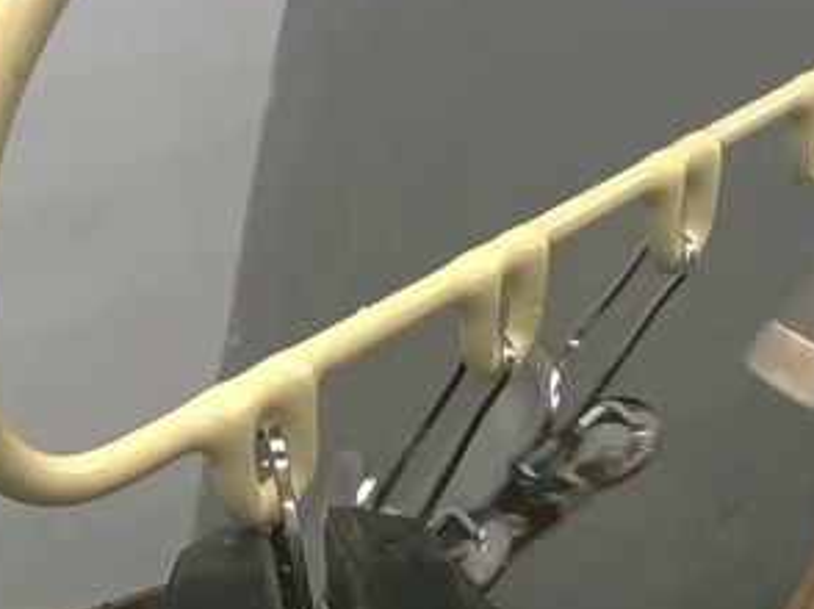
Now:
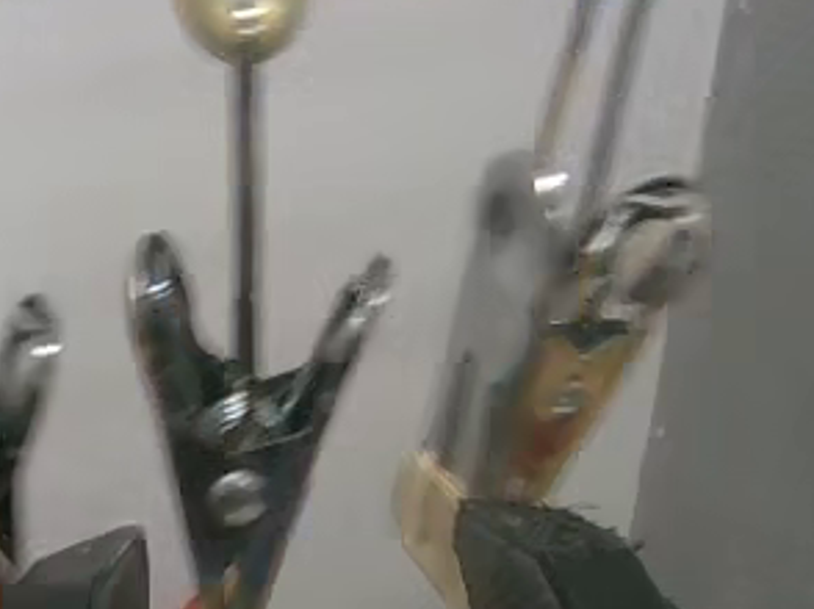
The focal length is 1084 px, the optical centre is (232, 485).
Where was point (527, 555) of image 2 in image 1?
on the gripper
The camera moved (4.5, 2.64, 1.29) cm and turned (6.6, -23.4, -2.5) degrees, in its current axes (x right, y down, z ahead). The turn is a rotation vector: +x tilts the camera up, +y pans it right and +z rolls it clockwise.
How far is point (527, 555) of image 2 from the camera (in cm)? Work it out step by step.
Match in image 1: it moves with the camera, so can't triangulate
Depth ≈ 8.6 cm
